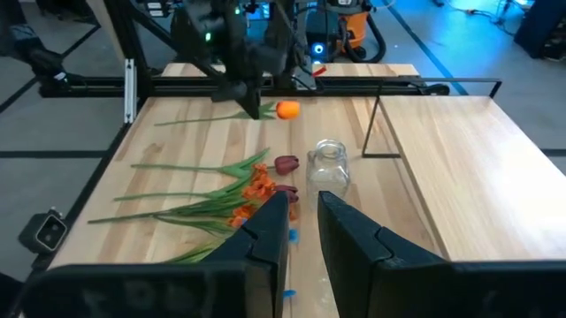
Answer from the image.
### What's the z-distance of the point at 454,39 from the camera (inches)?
The point at 454,39 sits 120 inches from the camera.

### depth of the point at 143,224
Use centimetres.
The point at 143,224 has a depth from the camera of 48 centimetres.

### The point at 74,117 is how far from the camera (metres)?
The camera sees the point at 74,117 at a depth of 2.06 metres.

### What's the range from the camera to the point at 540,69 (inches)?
The distance from the camera to the point at 540,69 is 101 inches.

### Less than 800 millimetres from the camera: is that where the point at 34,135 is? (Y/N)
N

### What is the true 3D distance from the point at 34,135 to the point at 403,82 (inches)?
The point at 34,135 and the point at 403,82 sit about 90 inches from each other.

